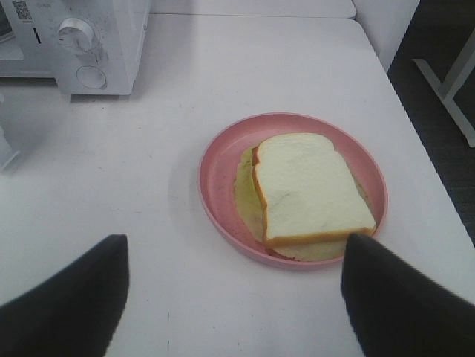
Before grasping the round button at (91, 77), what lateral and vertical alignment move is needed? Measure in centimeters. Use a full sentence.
To center the round button at (91, 77) on the tool axis, the gripper moves 18.0 centimetres to the left and 0.4 centimetres up.

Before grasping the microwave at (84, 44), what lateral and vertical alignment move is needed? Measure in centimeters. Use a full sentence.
To center the microwave on the tool axis, the gripper moves 16.7 centimetres to the left and 4.8 centimetres up.

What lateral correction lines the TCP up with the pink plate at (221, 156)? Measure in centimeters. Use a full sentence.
The horizontal offset in the image from the tool tip to the pink plate is 1.3 centimetres to the left.

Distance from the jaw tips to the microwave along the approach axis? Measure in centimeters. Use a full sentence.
Along where the gripper points, the separation between its tips and the microwave is 34.9 centimetres.

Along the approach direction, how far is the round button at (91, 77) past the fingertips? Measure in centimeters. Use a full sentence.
Moving straight along its axis, the tool tip reaches the level of the round button at (91, 77) after 39.2 centimetres.

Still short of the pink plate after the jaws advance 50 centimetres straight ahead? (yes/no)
no

